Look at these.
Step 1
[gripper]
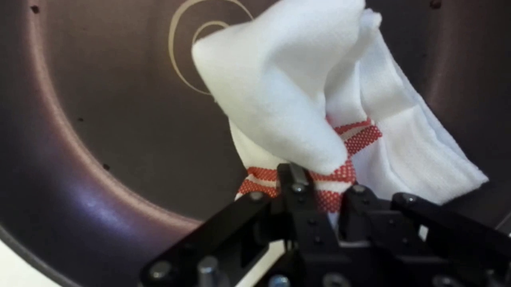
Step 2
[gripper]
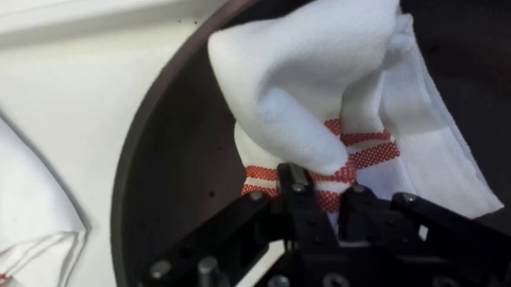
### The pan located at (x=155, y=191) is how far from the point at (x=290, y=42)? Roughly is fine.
14 centimetres.

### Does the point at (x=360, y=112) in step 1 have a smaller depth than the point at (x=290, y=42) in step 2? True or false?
False.

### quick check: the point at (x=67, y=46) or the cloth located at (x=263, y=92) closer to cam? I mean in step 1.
The cloth located at (x=263, y=92).

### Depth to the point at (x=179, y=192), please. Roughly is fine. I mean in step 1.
21 centimetres.

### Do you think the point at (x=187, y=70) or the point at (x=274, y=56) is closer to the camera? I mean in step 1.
The point at (x=274, y=56).

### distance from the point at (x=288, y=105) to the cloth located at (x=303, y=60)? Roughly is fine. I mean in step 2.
2 centimetres.

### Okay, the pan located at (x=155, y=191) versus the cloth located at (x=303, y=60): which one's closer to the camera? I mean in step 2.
The cloth.

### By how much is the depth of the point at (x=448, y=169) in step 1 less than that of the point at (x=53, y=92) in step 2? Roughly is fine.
8 centimetres.

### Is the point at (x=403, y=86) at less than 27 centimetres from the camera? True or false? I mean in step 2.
True.

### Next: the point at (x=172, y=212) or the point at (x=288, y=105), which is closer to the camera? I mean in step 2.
The point at (x=288, y=105).

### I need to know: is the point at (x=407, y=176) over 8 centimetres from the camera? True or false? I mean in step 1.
True.

